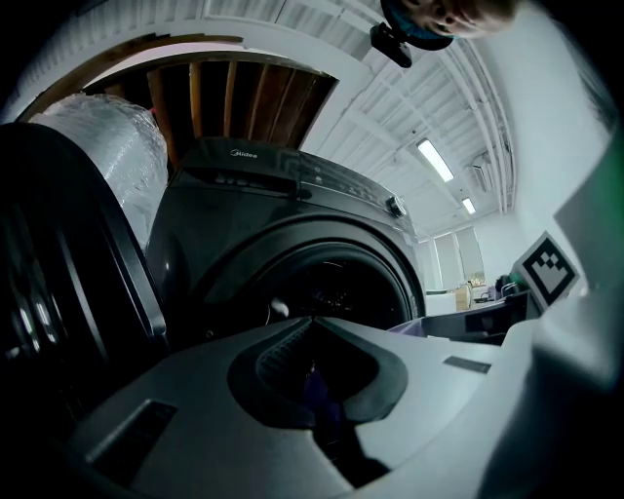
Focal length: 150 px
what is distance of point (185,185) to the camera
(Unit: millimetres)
162 millimetres.

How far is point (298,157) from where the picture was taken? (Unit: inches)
9.9 inches.

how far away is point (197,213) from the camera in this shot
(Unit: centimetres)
15.9 centimetres.

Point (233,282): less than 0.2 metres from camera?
Yep.

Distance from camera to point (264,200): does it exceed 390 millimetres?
Nope.

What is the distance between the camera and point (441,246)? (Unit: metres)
4.370 metres.

